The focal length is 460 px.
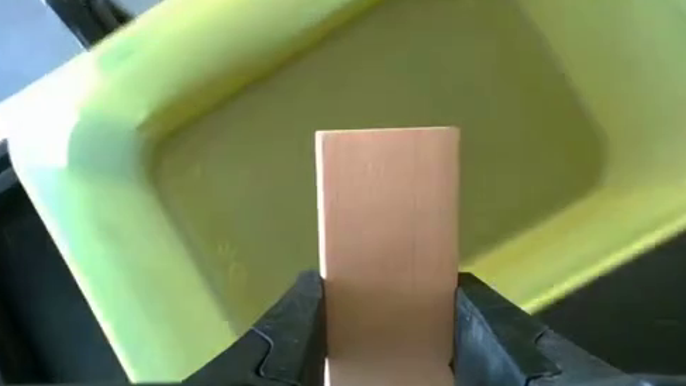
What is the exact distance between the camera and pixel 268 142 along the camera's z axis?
0.612 feet

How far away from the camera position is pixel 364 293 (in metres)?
0.092

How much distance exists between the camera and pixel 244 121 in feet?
0.616

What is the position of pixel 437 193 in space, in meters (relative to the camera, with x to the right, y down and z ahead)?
(0.019, 0.000, 0.093)

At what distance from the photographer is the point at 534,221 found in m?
0.178

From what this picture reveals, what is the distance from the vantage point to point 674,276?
0.173 metres

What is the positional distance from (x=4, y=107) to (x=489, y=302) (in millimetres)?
221

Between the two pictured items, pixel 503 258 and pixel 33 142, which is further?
pixel 503 258

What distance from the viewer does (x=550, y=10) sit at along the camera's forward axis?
17.3 centimetres

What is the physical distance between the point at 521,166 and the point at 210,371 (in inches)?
5.95

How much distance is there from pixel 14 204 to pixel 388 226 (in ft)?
0.598

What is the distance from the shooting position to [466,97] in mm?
183

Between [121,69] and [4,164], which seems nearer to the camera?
[121,69]

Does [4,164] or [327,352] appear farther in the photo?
[4,164]

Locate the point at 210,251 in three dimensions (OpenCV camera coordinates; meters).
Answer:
(-0.054, 0.024, 0.185)

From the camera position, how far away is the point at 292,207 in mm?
184

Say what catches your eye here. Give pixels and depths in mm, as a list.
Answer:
- upright tan block (388, 259): 92 mm

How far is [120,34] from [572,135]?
16.6 centimetres
